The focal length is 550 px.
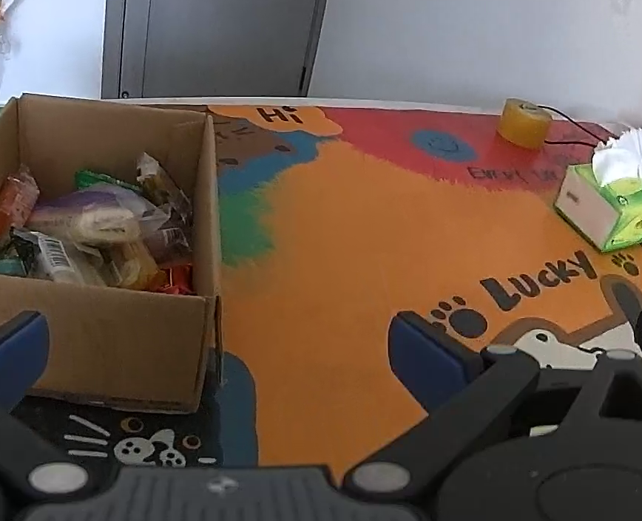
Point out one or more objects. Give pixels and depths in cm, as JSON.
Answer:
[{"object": "colourful table mat", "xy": [374, 226], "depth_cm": 51.1}, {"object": "open cardboard box", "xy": [78, 337], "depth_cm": 24.1}, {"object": "yellow tape roll", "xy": [524, 120], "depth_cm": 75.4}, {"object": "green tissue box", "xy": [611, 208], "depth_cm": 54.5}]

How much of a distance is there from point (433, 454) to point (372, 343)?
320 millimetres

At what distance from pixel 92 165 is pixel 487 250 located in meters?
0.37

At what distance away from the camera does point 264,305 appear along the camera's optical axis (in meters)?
0.40

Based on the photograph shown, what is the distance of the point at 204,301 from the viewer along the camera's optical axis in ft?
0.78

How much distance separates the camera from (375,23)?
176.2cm

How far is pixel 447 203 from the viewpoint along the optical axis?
580 millimetres

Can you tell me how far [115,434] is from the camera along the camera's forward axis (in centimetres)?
28.0

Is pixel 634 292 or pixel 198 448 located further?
pixel 634 292

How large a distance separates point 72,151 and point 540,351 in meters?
0.40

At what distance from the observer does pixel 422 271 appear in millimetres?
471

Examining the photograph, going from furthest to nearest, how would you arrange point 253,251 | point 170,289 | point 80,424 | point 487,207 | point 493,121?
point 493,121 > point 487,207 > point 253,251 > point 170,289 > point 80,424

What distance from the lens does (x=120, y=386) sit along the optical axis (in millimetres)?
268

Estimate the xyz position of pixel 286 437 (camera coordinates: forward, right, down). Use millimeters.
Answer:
(310, -17, 104)

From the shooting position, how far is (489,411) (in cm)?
8.3

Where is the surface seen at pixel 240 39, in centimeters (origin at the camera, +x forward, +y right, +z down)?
(202.1, -30.0, -86.6)

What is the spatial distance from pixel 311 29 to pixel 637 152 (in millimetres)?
1793
